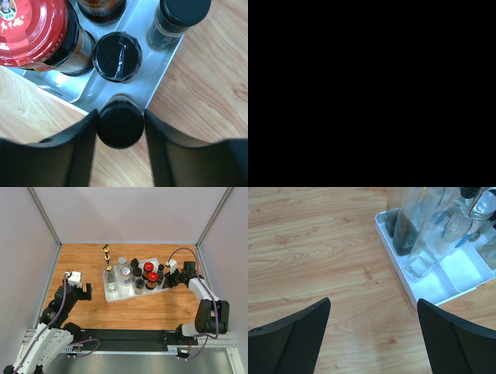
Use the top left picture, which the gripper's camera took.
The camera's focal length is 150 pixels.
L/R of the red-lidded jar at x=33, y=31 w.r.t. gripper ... Left.
